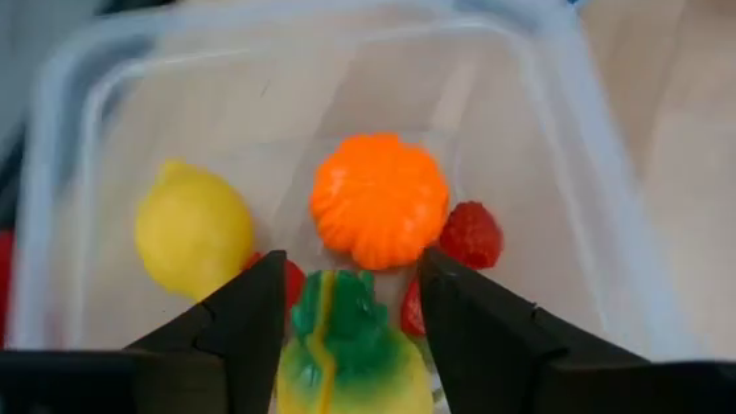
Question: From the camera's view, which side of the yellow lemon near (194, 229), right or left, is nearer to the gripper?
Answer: right

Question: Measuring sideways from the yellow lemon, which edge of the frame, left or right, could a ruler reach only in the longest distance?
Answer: right

